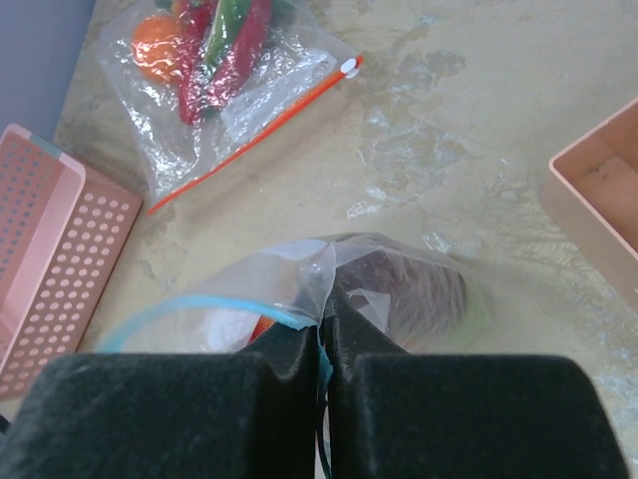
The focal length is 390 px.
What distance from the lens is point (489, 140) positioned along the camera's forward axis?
32.1cm

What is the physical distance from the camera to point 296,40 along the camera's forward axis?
0.410 meters

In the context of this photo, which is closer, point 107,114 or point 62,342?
point 62,342

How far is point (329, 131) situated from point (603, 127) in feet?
0.776

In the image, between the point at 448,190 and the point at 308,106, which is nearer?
the point at 448,190

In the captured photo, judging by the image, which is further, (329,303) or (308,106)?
(308,106)

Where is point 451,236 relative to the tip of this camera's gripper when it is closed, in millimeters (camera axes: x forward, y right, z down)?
(172, 104, -23)

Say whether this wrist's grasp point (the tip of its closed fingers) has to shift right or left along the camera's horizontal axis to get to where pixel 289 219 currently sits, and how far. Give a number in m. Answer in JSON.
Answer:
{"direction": "left", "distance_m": 0.035}

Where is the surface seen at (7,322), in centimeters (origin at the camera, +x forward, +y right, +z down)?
(56.8, -46.8, 11.5)

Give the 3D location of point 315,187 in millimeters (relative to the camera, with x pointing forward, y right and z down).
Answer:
(385, -10, -56)

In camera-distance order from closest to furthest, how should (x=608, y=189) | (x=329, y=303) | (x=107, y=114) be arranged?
1. (x=329, y=303)
2. (x=608, y=189)
3. (x=107, y=114)

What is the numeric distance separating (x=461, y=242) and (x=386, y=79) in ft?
0.569

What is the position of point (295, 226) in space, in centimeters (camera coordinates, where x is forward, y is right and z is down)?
(38.8, -3.0, -1.8)

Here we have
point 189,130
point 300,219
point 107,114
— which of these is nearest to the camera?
point 300,219

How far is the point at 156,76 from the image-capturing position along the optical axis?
1.451 ft

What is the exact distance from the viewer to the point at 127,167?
516 millimetres

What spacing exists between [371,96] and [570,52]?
0.166 m

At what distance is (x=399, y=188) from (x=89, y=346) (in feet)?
1.412

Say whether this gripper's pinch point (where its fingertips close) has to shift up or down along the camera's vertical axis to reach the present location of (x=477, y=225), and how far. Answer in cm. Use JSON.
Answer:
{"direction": "up", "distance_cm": 3.2}

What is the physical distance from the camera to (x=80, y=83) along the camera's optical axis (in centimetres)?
60.2

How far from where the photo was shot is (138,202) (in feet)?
1.579

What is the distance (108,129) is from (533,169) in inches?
21.33

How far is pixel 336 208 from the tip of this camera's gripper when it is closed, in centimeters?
22.8

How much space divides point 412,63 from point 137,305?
1.323 ft

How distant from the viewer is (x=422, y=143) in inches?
13.60

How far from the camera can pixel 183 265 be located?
44.3 centimetres

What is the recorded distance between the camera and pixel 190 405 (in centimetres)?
3.2
